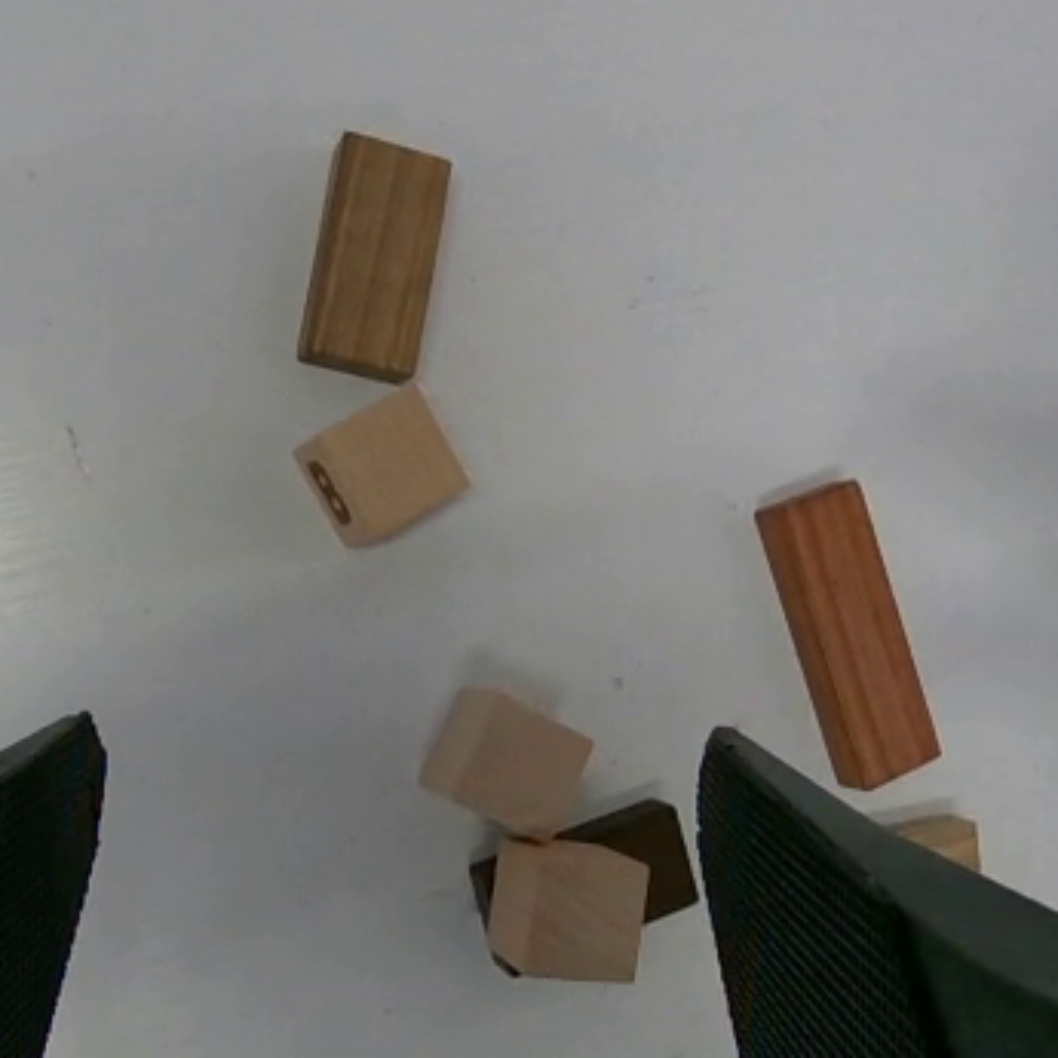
Prompt: Is the width of the light tan block at pixel x=510, y=762 small enough for fingers that open to 5 centimeters? Yes or no?
Response: yes

Prompt: Is the dark brown block at pixel x=366, y=308 over 6 centimeters across? Yes or no?
Response: no

Prompt: For the light tan block at pixel x=510, y=762 to reach the dark brown block at pixel x=366, y=308, which vertical direction in the image does it need to move?
Response: up

Prompt: Identify the direction, left or right, in which the dark brown block at pixel x=366, y=308 must move to be horizontally centred in the picture.
Response: right

